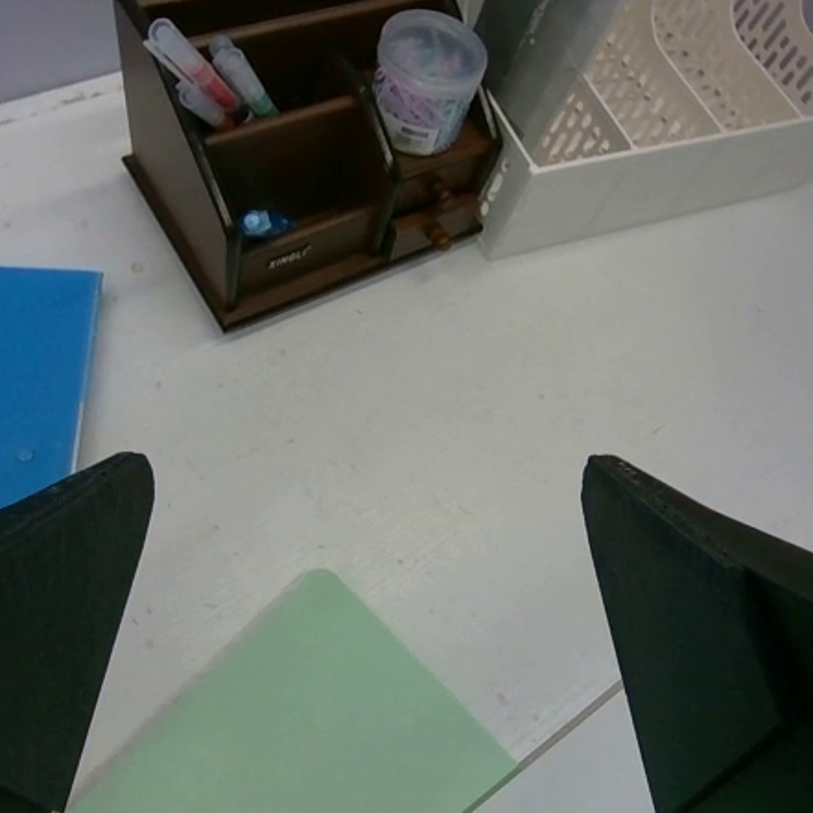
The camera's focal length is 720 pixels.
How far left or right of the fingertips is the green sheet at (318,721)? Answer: I'd say 3.1 centimeters to the left.
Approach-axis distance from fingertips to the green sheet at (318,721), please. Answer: About 1.3 centimeters, forward only.
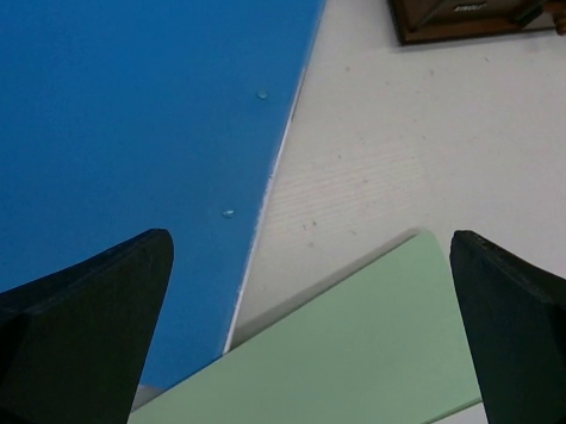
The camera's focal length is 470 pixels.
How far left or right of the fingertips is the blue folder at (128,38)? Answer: I'd say 13.0 centimeters to the left.
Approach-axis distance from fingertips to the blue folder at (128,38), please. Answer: About 19.4 centimeters, forward only.
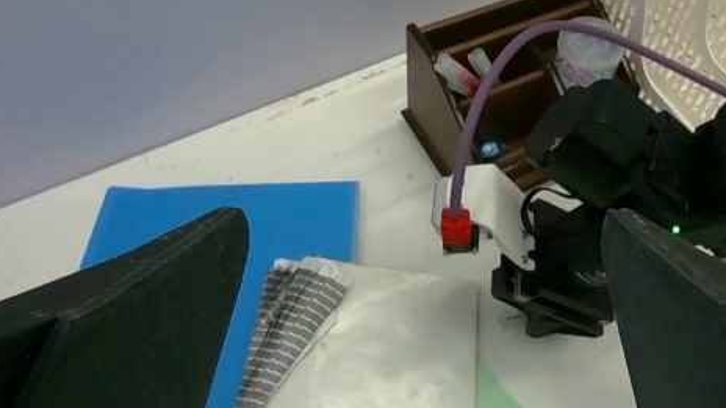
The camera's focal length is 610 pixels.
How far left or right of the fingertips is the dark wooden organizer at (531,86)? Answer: I'd say 8.4 centimeters to the right.
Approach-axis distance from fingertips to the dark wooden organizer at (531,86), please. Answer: About 32.4 centimeters, forward only.
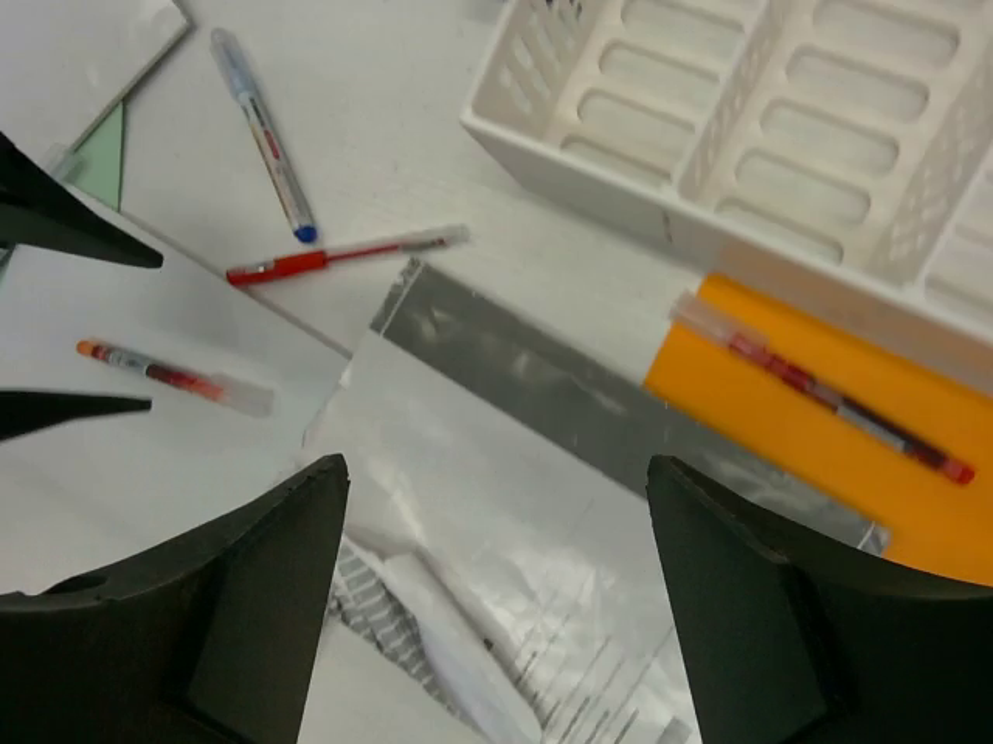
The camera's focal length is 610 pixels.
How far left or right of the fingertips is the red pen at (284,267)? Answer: I'd say 11.7 centimeters to the left.
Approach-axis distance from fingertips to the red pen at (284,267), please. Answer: About 18.7 centimeters, forward only.
